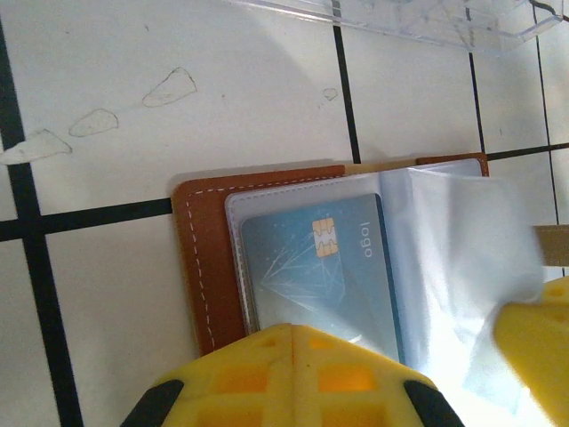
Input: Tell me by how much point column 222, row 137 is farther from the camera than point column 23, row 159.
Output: ~1 inch
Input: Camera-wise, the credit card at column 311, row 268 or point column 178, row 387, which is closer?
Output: point column 178, row 387
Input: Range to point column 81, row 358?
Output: ~3 inches
